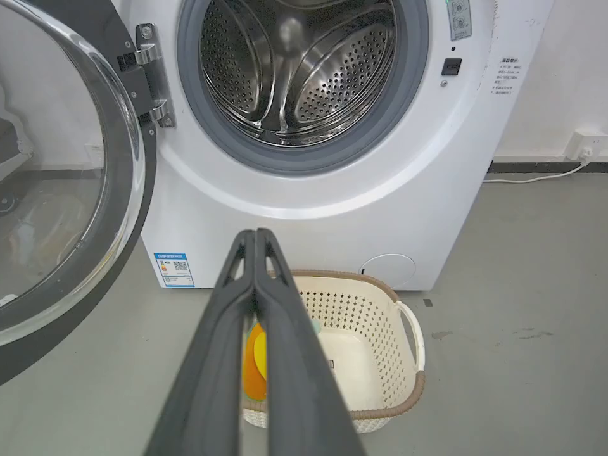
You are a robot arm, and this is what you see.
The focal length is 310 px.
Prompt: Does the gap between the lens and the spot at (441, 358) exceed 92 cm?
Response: Nope.

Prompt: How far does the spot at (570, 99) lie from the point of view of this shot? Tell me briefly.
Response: Roughly 100.7 cm from the viewpoint.

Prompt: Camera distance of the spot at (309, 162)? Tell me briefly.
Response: 51.5 cm or so.

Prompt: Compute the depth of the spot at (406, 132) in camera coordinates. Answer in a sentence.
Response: Its depth is about 49.0 cm.

